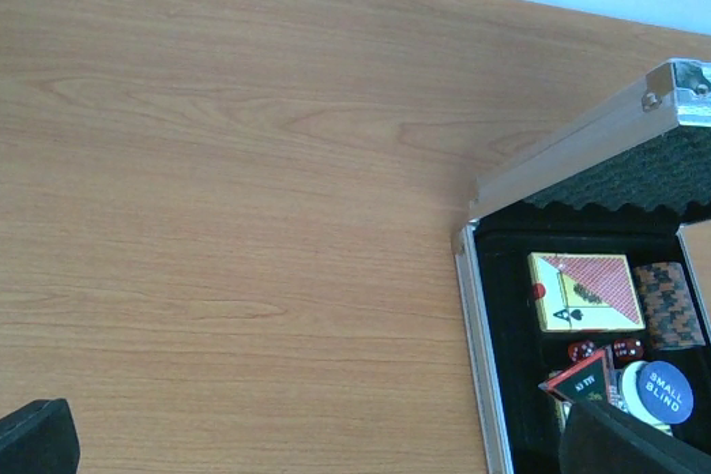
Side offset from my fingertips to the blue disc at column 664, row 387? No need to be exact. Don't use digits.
Twenty-seven centimetres to the right
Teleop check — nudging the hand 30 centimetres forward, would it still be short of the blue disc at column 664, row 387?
No
